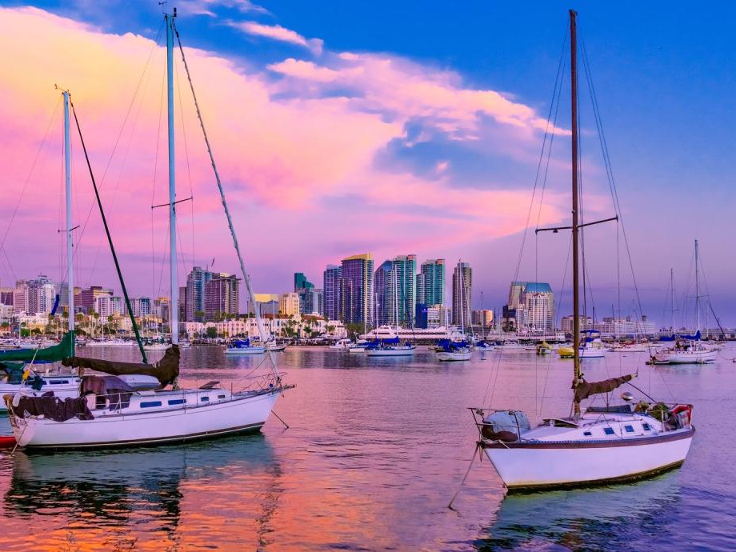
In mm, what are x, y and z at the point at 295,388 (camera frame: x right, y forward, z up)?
(-7371, 70070, -11450)

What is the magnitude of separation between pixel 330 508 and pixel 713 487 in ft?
50.0

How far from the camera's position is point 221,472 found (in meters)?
28.6

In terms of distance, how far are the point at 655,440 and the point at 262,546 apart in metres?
15.6

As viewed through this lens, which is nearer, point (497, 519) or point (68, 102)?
point (497, 519)

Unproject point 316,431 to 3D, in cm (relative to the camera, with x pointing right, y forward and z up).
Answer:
(-302, 4025, -910)

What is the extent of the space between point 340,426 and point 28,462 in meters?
18.5

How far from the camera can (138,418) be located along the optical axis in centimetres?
3204

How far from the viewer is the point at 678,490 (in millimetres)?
26032

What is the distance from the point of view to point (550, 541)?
66.2 ft

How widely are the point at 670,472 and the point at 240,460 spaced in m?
18.4

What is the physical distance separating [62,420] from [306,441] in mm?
12149

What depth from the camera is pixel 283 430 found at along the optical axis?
39973mm

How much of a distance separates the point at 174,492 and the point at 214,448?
332 inches

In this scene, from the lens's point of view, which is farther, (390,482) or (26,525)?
(390,482)

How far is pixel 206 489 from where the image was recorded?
25.7 m

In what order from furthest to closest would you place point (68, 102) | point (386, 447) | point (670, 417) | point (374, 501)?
point (68, 102)
point (386, 447)
point (670, 417)
point (374, 501)

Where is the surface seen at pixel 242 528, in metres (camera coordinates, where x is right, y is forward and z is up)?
(-3.83, 20.94, -7.68)

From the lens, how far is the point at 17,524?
2106 cm

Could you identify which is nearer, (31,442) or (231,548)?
(231,548)

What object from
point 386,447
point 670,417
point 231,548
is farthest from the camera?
point 386,447

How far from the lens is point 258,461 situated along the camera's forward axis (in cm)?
3093

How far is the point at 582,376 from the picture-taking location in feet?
93.4
